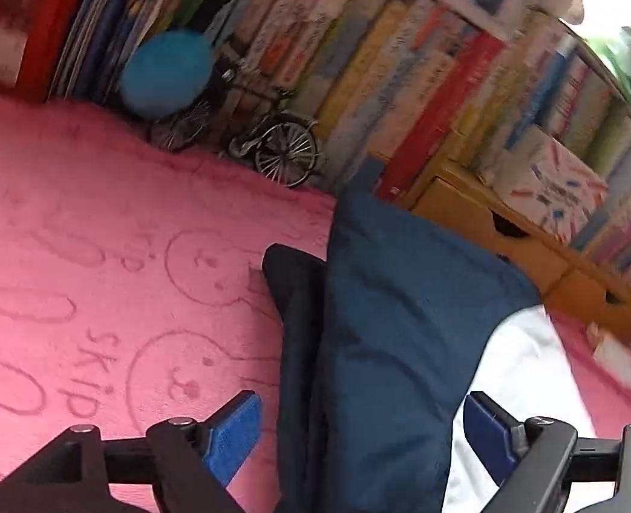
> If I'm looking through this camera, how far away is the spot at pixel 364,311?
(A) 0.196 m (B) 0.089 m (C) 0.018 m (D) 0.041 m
A
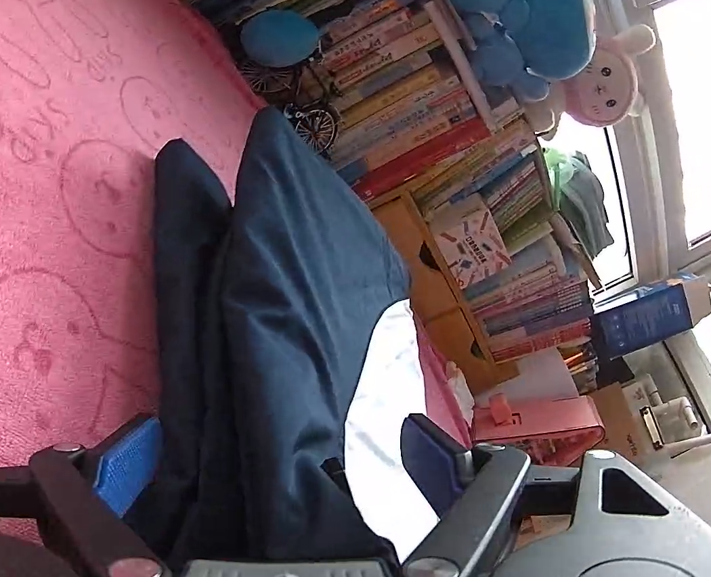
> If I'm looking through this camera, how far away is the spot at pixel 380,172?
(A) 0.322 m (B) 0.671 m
B
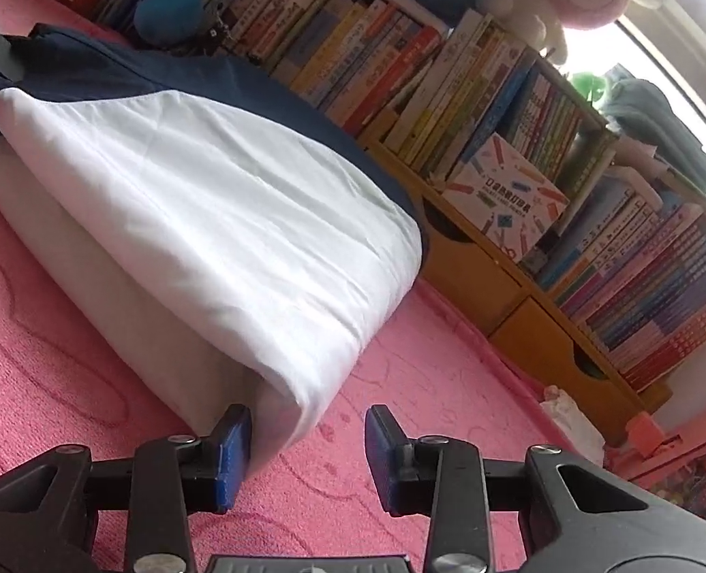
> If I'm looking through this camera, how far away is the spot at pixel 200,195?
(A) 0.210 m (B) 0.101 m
A
